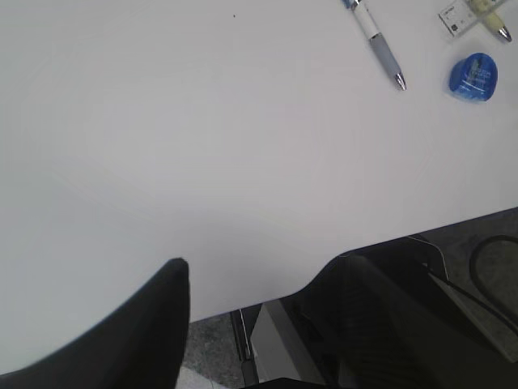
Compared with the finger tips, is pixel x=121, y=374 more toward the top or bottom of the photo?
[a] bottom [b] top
a
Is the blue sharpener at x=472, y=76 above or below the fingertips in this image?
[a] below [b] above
b
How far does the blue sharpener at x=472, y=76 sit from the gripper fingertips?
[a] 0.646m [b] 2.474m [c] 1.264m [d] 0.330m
d
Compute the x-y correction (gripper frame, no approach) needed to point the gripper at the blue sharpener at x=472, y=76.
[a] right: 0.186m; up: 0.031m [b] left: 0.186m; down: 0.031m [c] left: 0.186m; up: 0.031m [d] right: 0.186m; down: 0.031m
a
